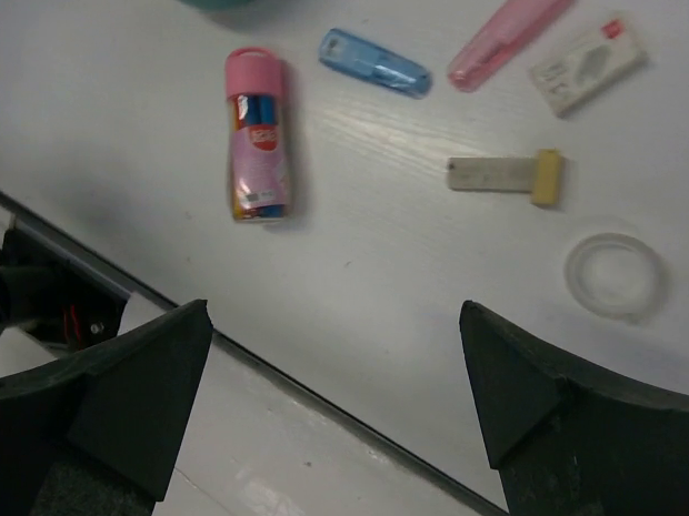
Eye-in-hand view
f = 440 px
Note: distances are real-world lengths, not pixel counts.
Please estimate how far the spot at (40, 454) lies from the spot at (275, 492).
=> The distance is about 35.2 centimeters.
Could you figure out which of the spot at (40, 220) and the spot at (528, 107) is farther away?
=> The spot at (40, 220) lies farther out.
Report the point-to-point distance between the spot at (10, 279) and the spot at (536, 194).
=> The distance is about 46.6 centimeters.
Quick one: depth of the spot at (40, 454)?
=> Estimated at 6.9 centimeters.
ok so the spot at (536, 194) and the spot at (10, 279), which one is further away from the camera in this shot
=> It would be the spot at (10, 279).
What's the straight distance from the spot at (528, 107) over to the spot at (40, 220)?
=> That's roughly 51.5 centimeters.
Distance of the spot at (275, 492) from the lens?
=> It's 37.6 centimeters away.
